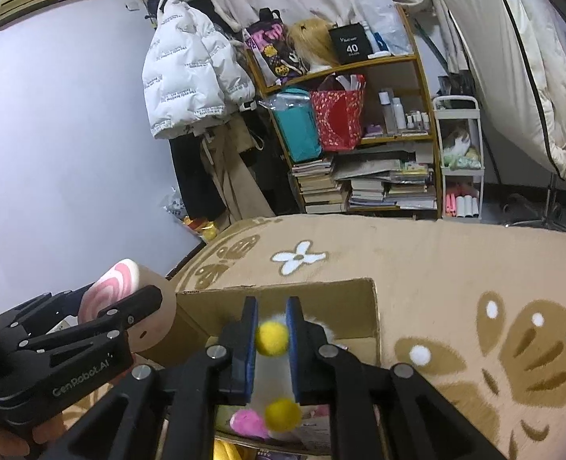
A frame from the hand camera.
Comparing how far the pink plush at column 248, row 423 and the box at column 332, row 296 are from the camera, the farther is the box.
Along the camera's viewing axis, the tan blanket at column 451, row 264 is 311 millimetres out.
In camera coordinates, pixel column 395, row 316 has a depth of 279 millimetres.
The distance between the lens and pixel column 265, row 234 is 567 millimetres.
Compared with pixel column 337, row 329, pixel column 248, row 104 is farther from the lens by 690 millimetres.
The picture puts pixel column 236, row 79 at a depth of 858 millimetres.
